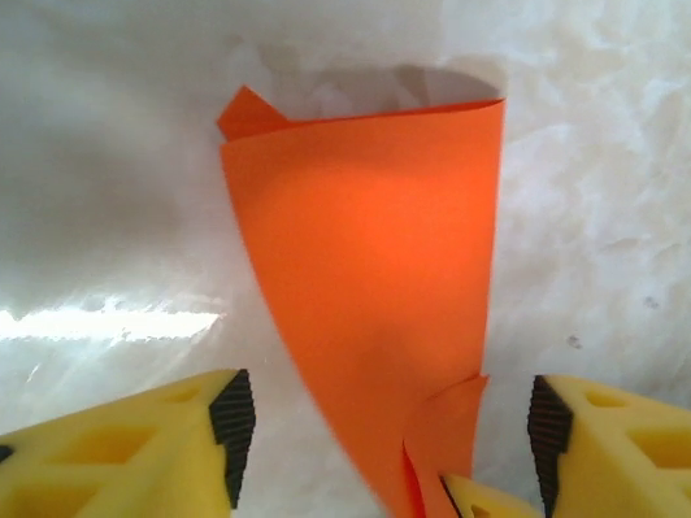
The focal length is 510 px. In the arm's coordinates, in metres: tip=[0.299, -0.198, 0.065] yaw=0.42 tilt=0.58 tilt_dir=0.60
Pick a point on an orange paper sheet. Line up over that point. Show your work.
Orange paper sheet: pixel (365, 213)
Spot straight below the gripper: (283, 280)
Offset right in the picture ≈ 0.024 m
Offset up in the picture ≈ 0.014 m
Picture right, in the arm's axes = (cos(yaw), sin(yaw)) = (cos(0.42), sin(0.42)) = (0.913, 0.408)
Picture up, in the arm's axes = (-sin(yaw), cos(yaw)) = (-0.408, 0.913)
Move = offset right × picture right + offset up × picture up = 0.024 × (0.913, 0.408) + 0.014 × (-0.408, 0.913) = (0.016, 0.023) m
New position = tip + move = (0.299, -0.198) + (0.016, 0.023) = (0.315, -0.175) m
Length of the move = √(0.016² + 0.023²) = 0.028 m
Lined up already (within 0.02 m)? 0.028 ≥ 0.02, so no
